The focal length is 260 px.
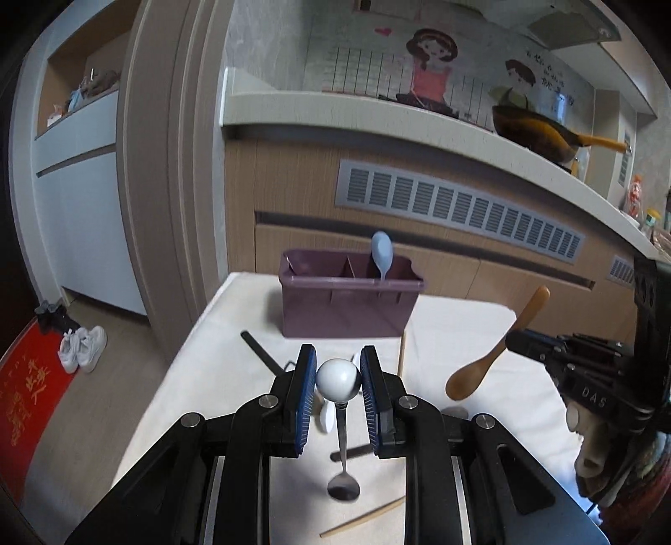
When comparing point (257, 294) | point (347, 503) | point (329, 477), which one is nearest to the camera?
point (347, 503)

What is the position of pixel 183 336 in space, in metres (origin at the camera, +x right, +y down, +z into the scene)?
(-0.304, 0.104, 0.440)

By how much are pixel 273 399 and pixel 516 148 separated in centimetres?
47.4

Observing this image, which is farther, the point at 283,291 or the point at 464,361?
the point at 464,361

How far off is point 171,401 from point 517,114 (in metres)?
0.924

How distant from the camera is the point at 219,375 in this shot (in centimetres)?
27.4

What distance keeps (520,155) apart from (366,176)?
0.275 metres

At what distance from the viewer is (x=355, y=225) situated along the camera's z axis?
0.440m

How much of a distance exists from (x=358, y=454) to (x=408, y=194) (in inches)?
14.87

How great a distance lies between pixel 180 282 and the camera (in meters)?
0.370

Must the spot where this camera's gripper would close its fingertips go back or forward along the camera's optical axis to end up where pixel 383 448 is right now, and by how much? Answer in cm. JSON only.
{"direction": "back", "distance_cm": 6.9}

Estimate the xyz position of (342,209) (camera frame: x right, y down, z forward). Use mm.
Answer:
(10, -124, 420)

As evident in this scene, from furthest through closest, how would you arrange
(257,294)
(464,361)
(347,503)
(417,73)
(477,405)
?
(417,73), (257,294), (464,361), (477,405), (347,503)

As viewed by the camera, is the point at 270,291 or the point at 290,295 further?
the point at 270,291

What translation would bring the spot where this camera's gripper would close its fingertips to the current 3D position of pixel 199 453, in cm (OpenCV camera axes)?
(-3.5, 0.9, -8.1)

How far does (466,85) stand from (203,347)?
1118 millimetres

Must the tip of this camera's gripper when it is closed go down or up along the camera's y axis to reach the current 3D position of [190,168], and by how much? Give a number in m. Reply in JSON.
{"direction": "up", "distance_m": 0.188}

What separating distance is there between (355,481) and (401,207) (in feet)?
1.291

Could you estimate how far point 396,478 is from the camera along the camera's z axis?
0.645 feet

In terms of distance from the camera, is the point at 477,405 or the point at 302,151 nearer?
the point at 477,405

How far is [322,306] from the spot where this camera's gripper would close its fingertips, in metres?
0.192

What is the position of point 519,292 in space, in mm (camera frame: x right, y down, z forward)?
(416, 20, 480)

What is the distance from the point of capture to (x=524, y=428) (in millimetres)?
238

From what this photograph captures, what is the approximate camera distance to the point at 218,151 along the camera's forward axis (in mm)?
347

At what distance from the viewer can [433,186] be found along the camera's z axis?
38.5 cm

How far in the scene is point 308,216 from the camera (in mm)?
437

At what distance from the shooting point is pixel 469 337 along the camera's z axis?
1.294 ft
